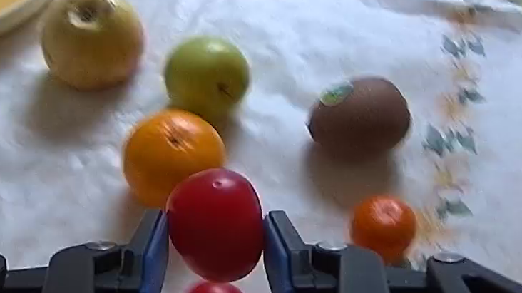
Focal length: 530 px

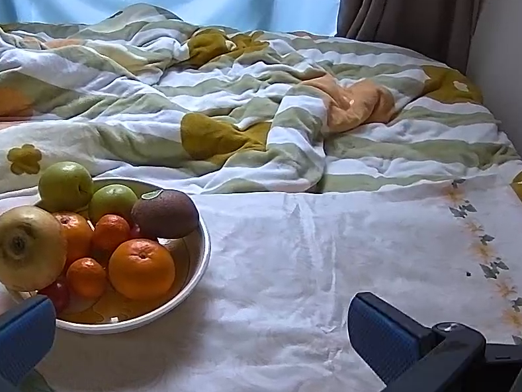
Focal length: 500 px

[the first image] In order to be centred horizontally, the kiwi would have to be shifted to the left.
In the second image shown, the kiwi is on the left.
